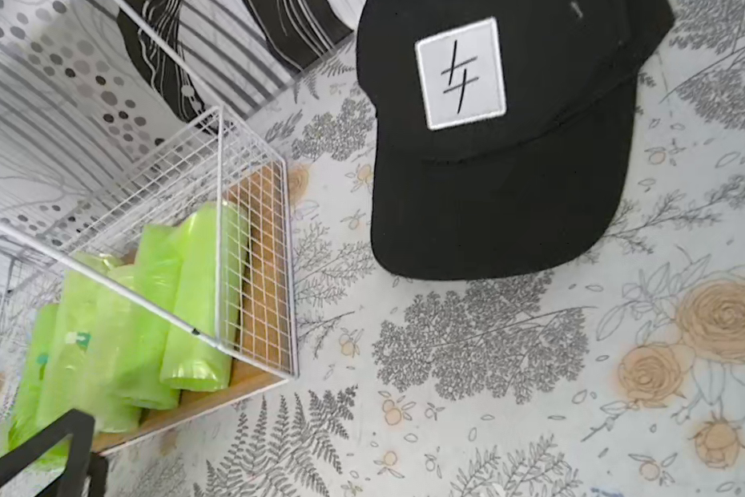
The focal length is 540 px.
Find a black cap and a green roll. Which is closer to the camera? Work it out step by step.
Black cap: pixel (515, 22), depth ≈ 29.8 cm
Green roll: pixel (195, 366), depth ≈ 39.3 cm
Depths: 29.8 < 39.3
Answer: black cap
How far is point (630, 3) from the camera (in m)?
0.305
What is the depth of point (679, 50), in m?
0.315
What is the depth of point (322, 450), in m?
0.362
